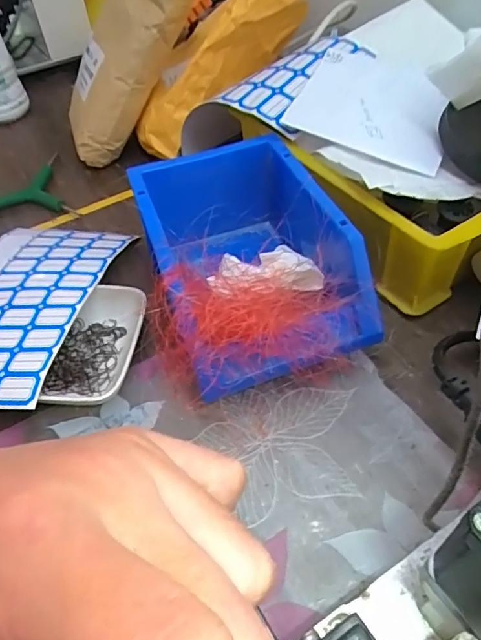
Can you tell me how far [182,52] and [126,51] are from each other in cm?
17.7

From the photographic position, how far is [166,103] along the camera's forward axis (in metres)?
0.466

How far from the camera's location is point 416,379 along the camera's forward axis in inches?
12.41

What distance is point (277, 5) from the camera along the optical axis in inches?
16.90

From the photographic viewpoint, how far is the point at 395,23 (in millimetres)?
417

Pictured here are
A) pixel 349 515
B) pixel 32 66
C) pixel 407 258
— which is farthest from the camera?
pixel 32 66

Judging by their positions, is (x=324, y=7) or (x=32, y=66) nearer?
(x=324, y=7)

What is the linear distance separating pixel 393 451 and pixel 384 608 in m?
0.090

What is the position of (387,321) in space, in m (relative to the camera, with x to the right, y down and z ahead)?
(0.106, 0.001, 0.347)

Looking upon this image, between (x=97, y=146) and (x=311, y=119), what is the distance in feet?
0.788

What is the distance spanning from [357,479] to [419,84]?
0.305 metres

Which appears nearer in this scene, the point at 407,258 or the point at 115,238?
the point at 407,258

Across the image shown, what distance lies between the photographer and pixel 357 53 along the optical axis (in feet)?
1.315

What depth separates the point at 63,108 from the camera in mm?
611

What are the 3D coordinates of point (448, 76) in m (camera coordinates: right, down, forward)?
(0.138, -0.161, 0.317)

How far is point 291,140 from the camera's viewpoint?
376mm

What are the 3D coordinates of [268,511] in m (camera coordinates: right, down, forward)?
(0.015, 0.106, 0.266)

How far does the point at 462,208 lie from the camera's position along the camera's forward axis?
12.52 inches

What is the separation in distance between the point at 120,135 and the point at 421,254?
0.337 metres

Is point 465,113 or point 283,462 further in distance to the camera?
point 465,113

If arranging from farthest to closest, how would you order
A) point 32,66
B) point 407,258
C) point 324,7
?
point 32,66 → point 324,7 → point 407,258

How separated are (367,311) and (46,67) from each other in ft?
2.104

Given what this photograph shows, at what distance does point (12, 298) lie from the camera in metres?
0.355
